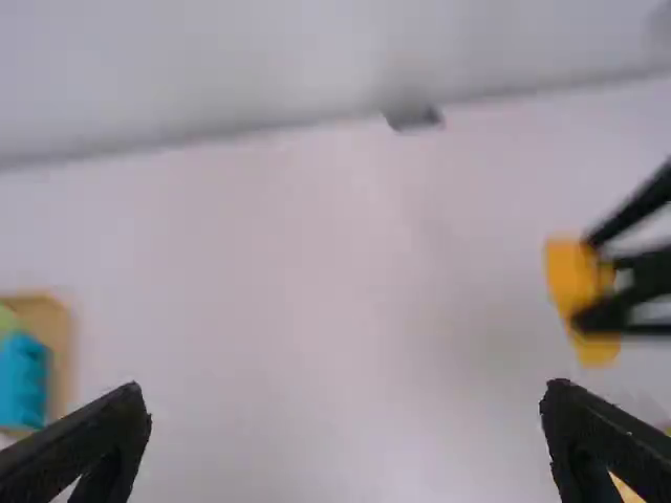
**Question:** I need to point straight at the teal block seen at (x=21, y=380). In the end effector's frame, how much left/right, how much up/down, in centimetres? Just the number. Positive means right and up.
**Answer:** [-21.2, -11.8]

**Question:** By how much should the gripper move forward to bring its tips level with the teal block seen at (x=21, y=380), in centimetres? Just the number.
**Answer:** 13.2

